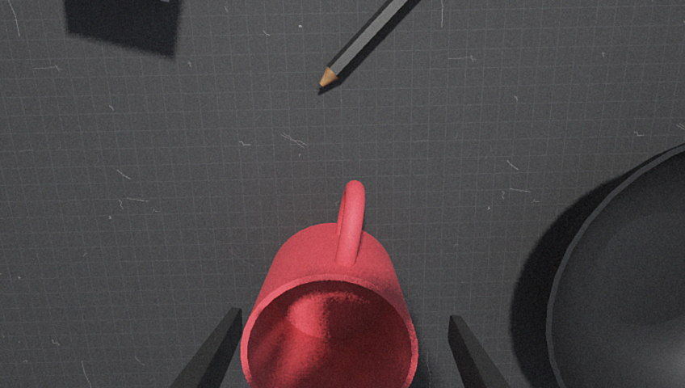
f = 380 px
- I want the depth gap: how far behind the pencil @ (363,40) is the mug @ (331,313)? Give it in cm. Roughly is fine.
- 4cm.
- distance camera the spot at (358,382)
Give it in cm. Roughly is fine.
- 21cm.
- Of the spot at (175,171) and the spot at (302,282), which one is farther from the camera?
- The spot at (175,171).
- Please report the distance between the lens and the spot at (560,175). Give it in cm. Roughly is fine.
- 24cm.
